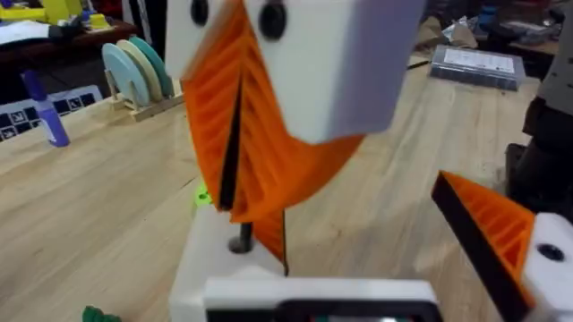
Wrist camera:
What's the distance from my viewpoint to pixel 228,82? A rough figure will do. 131 millimeters, roughly.
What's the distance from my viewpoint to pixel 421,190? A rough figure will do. 441 millimeters, roughly.
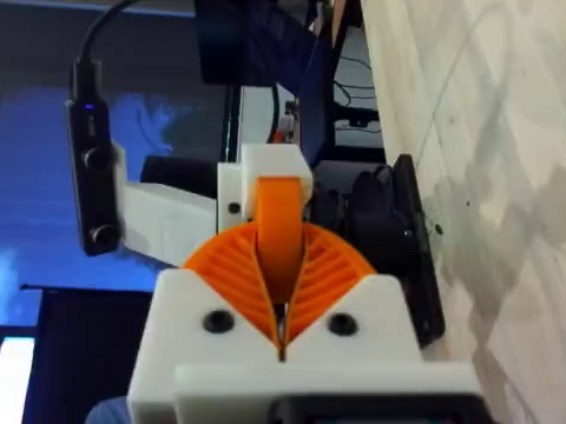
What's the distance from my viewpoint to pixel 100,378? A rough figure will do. 1534 millimeters, roughly.
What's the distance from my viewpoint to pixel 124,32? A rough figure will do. 2604 millimeters, roughly.
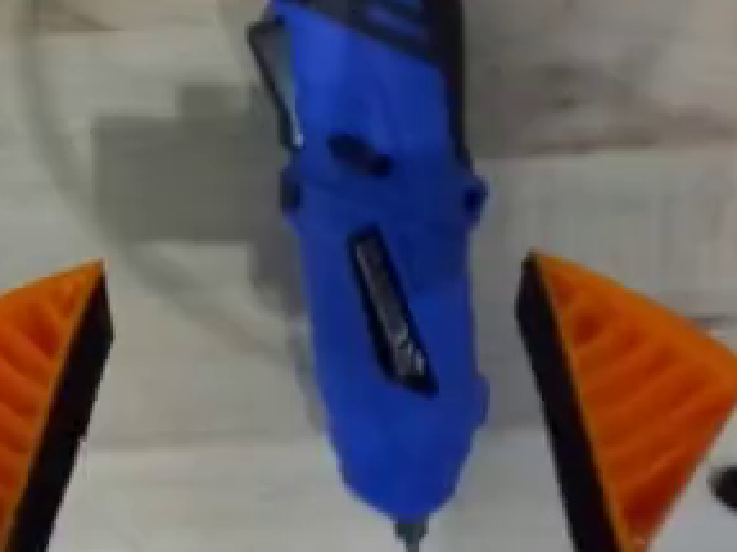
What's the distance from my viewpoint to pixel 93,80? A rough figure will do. 267 millimeters, roughly.
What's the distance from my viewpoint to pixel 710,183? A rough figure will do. 293 millimeters, roughly.
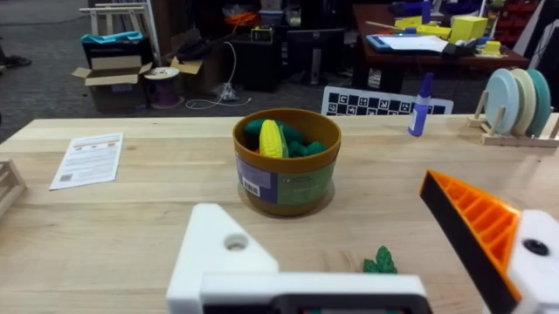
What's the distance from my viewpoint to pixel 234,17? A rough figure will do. 3735 millimeters, roughly.
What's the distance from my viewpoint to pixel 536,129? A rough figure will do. 548 millimeters, roughly.
